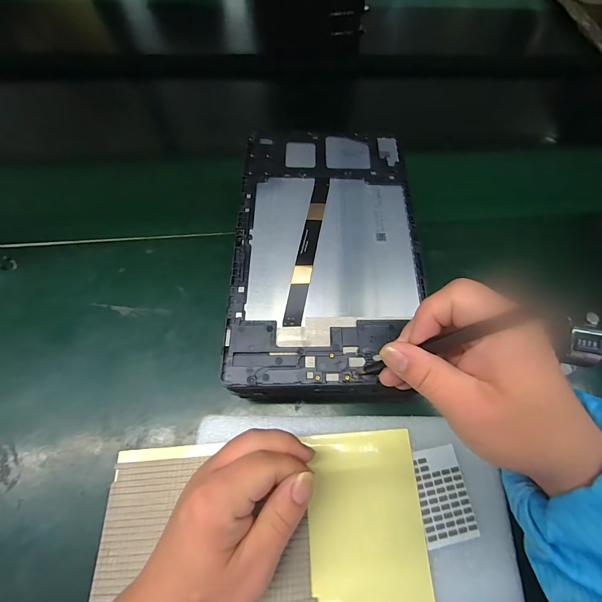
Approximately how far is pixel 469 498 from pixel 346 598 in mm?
113

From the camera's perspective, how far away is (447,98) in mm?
544

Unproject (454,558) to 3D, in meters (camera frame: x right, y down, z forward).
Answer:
(0.114, 0.187, 0.248)

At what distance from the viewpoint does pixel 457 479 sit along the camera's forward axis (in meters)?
0.265

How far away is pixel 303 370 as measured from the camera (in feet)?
0.759

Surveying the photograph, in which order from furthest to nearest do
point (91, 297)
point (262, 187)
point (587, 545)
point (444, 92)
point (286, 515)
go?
point (444, 92) > point (91, 297) > point (262, 187) > point (286, 515) > point (587, 545)

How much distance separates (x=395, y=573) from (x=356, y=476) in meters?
0.064

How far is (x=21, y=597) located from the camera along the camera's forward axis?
0.839ft

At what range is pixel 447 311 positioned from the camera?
0.555 ft

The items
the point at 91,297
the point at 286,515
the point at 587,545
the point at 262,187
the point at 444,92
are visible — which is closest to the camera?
the point at 587,545

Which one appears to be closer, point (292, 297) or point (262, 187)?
point (292, 297)

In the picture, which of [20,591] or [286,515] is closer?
[286,515]

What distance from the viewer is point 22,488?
28.4 centimetres

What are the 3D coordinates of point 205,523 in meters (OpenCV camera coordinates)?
(-0.049, 0.118, 0.193)

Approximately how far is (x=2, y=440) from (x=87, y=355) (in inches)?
3.17

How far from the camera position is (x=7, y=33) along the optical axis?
87.1 cm

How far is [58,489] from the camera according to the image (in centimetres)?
28.3

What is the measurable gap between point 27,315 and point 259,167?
25.9 centimetres

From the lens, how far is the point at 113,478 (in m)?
0.282

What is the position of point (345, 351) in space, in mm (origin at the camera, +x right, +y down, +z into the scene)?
(33, 34, 235)

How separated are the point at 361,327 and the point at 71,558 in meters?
0.260

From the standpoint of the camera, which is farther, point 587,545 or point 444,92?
point 444,92

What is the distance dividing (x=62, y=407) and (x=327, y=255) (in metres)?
0.256
